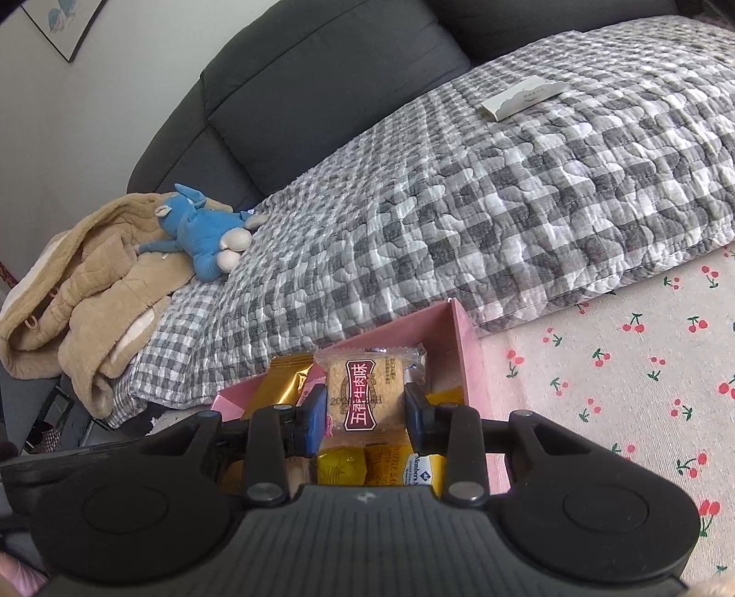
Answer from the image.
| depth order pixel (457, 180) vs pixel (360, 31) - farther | pixel (360, 31) |
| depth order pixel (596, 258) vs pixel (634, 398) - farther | pixel (596, 258) |
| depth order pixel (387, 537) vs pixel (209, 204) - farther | pixel (209, 204) |
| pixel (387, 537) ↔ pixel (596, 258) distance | 19.6 cm |
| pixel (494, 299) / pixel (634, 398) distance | 11.0 cm |
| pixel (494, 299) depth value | 21.1 cm |
